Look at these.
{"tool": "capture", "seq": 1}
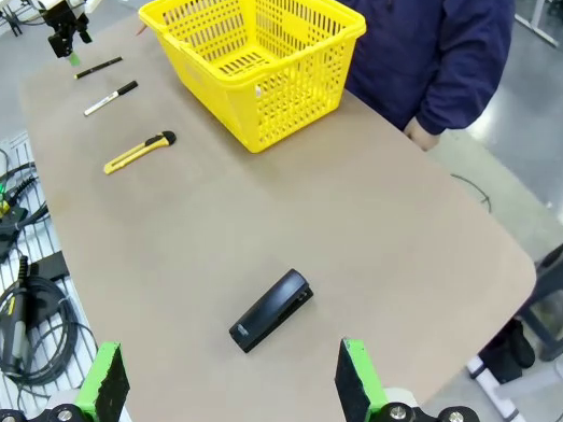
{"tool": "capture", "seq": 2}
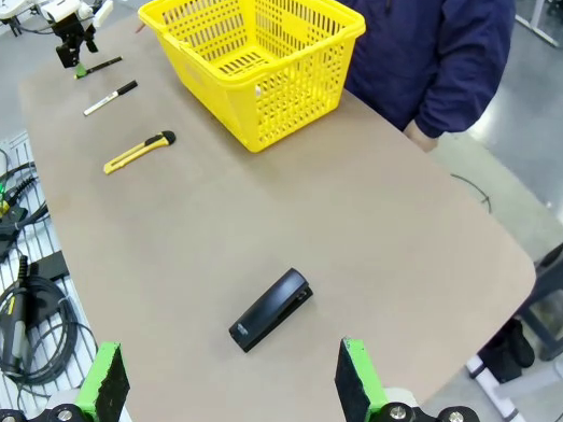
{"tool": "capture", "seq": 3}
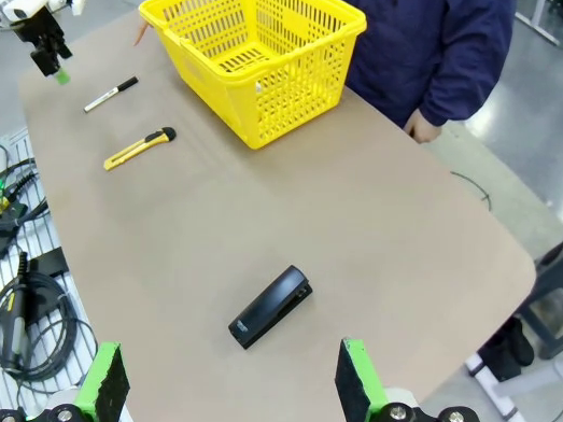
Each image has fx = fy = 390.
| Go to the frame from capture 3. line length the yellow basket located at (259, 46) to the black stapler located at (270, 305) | 58.6 centimetres. |
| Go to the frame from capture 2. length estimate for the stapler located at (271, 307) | 11.5 centimetres. |
